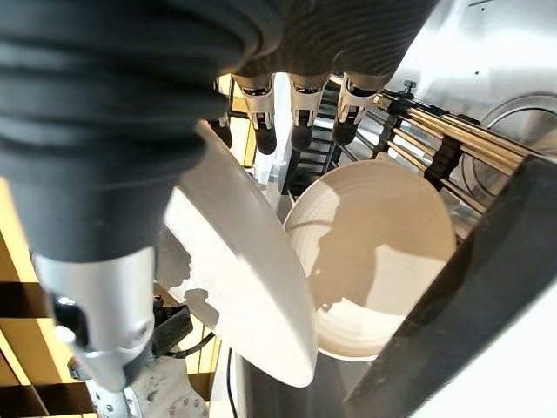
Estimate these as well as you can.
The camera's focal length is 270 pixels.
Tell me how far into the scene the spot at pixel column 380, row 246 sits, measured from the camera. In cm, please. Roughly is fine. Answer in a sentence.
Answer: That's 28 cm.
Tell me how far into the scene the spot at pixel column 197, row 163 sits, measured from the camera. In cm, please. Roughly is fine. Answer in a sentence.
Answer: That's 6 cm.
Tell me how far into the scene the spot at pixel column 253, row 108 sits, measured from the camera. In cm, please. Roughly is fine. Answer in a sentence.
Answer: That's 14 cm.
